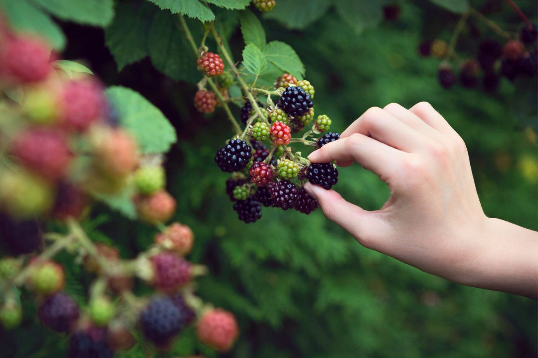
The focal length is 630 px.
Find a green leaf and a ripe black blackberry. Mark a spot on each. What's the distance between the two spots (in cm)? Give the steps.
Green leaf: pixel (142, 120), depth ≈ 26.9 cm
Ripe black blackberry: pixel (161, 320), depth ≈ 24.5 cm
Gap in the image plane ≈ 8.1 cm
Depth gap = 26.9 - 24.5 = 2.4 cm
Distance = √(gap in the image plane² + depth gap²) = √(8.1² + 2.4²) = 8.4 cm
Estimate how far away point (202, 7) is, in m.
0.348
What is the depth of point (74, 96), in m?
0.220
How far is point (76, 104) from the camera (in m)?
0.219
